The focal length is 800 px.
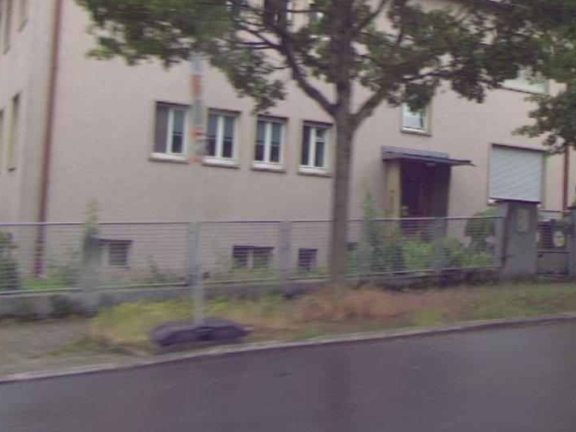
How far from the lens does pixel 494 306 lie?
9.14 m

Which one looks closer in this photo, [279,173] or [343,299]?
[343,299]

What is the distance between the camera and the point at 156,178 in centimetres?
1680

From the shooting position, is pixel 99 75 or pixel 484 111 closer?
pixel 99 75

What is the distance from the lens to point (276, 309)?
28.7ft

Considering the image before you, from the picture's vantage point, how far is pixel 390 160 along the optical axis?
19.0m

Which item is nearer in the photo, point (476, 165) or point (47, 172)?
point (47, 172)

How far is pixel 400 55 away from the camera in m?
12.2

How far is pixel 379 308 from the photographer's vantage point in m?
8.92

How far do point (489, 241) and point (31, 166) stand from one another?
10054mm

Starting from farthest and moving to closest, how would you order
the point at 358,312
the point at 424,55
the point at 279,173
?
the point at 279,173, the point at 424,55, the point at 358,312

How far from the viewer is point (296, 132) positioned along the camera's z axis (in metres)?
18.1

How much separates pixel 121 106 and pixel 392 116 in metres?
6.58

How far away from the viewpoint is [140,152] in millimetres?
16660

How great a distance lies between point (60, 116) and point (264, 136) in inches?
179

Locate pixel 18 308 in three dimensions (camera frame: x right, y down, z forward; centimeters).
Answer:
(-354, 116, 1072)

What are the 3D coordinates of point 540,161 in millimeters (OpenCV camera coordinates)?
(6922, -1453, 21487)

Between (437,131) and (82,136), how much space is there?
8772 mm

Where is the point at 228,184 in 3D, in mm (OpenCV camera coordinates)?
(-1299, -681, 17498)

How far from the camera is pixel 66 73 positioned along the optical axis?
15969 millimetres

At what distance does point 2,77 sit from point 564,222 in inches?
525

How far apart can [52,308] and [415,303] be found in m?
5.02

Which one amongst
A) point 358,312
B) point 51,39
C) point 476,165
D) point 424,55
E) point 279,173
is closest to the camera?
point 358,312
